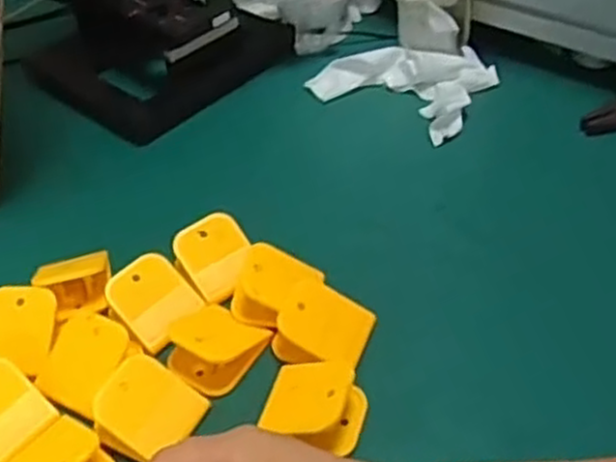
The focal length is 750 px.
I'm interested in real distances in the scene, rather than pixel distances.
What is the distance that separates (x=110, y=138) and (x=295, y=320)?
0.919ft

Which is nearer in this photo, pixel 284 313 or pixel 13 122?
pixel 284 313

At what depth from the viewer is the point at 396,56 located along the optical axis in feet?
2.176

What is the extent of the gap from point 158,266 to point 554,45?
1.295ft

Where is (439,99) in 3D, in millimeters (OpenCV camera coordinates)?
(113, -114, 643)

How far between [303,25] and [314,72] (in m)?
0.067

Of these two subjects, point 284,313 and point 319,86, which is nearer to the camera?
point 284,313

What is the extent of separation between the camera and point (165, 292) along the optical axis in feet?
1.606

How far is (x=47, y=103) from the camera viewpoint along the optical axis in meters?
0.669

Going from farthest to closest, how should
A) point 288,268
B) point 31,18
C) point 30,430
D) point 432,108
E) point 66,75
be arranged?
point 31,18, point 66,75, point 432,108, point 288,268, point 30,430

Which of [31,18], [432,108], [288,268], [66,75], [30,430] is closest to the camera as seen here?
[30,430]

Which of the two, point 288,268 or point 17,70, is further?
point 17,70

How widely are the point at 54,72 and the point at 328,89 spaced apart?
255 millimetres

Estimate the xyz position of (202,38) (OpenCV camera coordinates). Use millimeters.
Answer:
(-92, -168, 644)

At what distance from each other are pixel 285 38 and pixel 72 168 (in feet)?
0.821

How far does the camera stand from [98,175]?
2.052 feet

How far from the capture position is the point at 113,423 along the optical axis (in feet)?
1.386

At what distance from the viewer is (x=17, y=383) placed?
446 mm

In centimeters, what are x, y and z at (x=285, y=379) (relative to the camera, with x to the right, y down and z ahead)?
(-1.3, 8.6, 44.9)

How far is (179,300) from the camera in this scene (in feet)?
1.605

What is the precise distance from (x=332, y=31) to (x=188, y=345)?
1.209ft

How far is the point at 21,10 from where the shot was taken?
0.787 m

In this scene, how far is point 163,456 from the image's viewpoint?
1.104 feet
